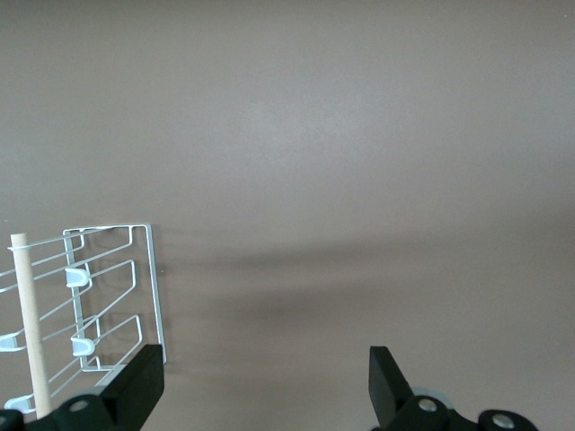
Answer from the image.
The spot at pixel (51, 414) vs the spot at pixel (399, 245): is the first one farther from the camera?
Answer:
no
What depth does the camera see the rack at pixel (100, 297) at in m? Roughly is fine. Reply in plain English.
Answer:
Relative to the camera, the rack at pixel (100, 297) sits at a depth of 0.54 m.
is the spot at pixel (399, 261) closer than 0.9 m to the camera
Answer:
yes
What distance separates the spot at pixel (225, 197) from the camera in m? Roughly is fine. Reply in plain English.
Answer:
In camera coordinates, the spot at pixel (225, 197) has a depth of 0.52 m.
Guess how far the spot at pixel (401, 217) is from the lens. Use m. Roughly is fine. Reply in plain English.
Answer:
The depth at the spot at pixel (401, 217) is 0.52 m.
